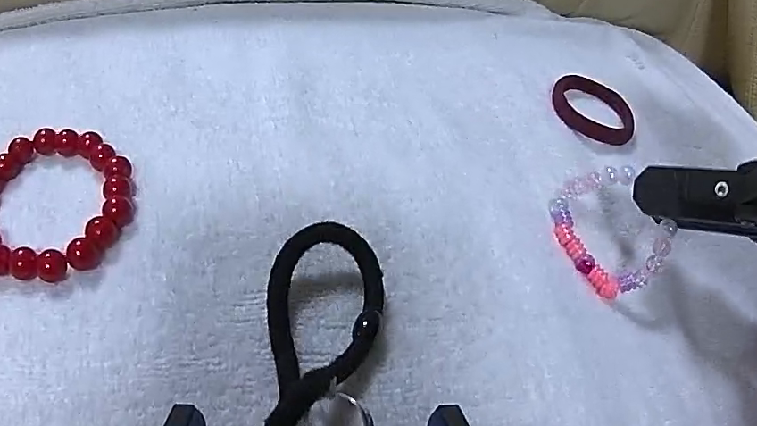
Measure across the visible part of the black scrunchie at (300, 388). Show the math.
True span ≈ 2.9 cm
Edge pixels: (269, 331), (377, 334)
Span in the image = √((377 − 269)² + (334 − 331)²) = 108 px
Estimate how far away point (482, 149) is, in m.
0.208
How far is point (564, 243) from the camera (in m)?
0.186
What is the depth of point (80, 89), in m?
0.200
